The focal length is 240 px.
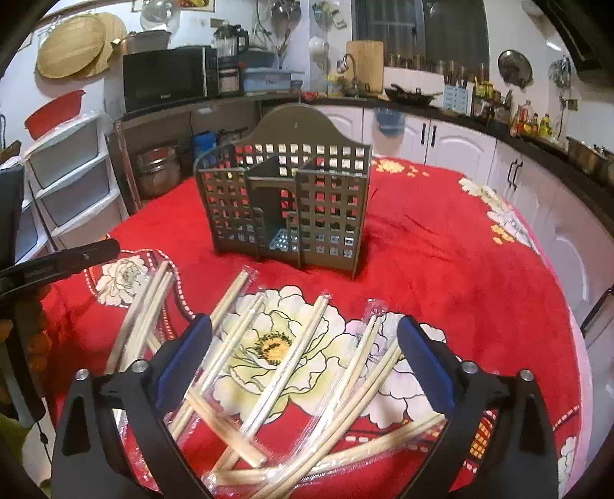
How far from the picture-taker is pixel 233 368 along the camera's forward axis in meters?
0.159

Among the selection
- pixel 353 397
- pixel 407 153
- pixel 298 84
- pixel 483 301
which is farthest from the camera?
pixel 298 84

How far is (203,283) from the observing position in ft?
0.765

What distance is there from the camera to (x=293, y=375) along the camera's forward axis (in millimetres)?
158

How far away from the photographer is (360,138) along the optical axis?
1317 millimetres

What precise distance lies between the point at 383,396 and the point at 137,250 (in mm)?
352

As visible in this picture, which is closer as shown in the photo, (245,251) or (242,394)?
(242,394)

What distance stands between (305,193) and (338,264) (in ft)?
0.271

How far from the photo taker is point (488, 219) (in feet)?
1.077

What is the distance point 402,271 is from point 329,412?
160mm

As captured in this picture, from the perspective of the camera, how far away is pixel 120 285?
22.8 centimetres

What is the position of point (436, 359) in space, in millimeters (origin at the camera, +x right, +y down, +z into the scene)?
(49, 40, 72)

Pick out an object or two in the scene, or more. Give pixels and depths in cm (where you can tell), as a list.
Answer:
- perforated utensil holder (283, 207)
- red floral cloth (440, 245): 25.5 cm

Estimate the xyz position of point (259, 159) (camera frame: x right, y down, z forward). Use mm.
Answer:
(-54, -114, 268)

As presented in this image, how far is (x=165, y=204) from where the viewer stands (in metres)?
0.399

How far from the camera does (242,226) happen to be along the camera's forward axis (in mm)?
249

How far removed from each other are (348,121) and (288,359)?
1.464 meters

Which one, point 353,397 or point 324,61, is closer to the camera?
point 353,397
